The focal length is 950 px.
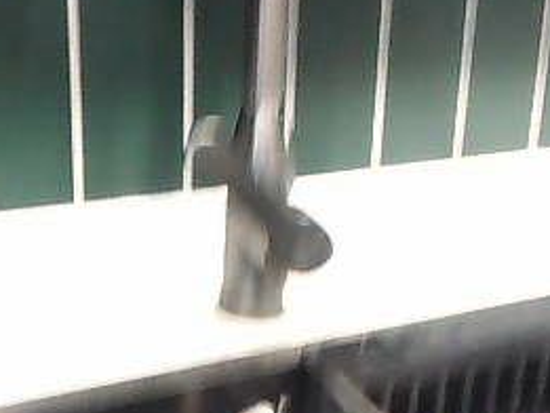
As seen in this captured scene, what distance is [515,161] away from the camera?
78.1cm

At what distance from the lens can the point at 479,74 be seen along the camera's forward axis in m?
0.743

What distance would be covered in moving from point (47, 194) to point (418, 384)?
0.259 m

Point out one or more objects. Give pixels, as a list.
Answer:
- faucet [260,156]

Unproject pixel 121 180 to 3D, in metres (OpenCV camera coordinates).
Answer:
(-0.102, -0.017, 0.628)

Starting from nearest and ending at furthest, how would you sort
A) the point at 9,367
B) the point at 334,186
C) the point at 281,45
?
1. the point at 9,367
2. the point at 281,45
3. the point at 334,186

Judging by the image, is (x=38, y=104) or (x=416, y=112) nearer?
(x=38, y=104)

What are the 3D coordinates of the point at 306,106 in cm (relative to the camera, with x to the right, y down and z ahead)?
(2.2, -7.1, 67.8)

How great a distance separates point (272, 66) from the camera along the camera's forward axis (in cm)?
55.5

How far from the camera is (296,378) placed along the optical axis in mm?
555

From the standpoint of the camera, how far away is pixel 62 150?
23.72 inches

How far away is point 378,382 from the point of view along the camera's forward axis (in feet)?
1.826

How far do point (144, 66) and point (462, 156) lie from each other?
0.924 ft

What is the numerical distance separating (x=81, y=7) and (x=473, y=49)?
311 mm

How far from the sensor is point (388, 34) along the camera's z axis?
0.692 meters

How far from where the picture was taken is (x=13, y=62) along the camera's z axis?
570 mm

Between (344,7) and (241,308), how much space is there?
226 millimetres

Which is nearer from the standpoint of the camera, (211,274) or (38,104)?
(38,104)
